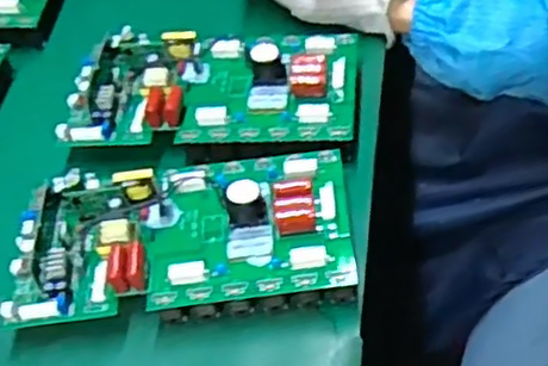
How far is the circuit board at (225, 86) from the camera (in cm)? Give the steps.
Endpoints: (71, 88), (357, 86)
True span ≈ 22.7 cm
Apparent span = √((357 − 71)² + (88 − 86)²) = 286 px
Focal length ≈ 750 px
Distance from the camera = focal length × true span ÷ apparent span = 750 × 22.7 ÷ 286 = 59.5 cm
